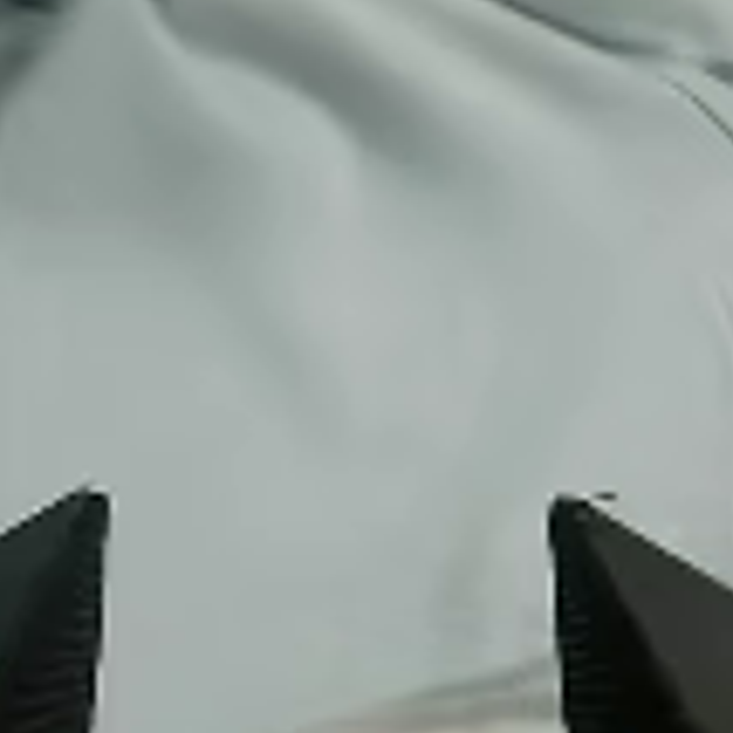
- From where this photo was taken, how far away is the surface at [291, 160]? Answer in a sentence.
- The camera is separated from the surface at [291, 160] by 31.2 cm.
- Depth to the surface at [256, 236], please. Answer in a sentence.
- By my estimate, the surface at [256, 236] is 30.9 cm from the camera.
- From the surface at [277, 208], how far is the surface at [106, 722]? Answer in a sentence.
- Measured point to point, the surface at [277, 208] and the surface at [106, 722] are 9.9 cm apart.
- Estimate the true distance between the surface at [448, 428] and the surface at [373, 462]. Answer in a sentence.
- The real-world distance between the surface at [448, 428] and the surface at [373, 462] is approximately 1.9 cm.
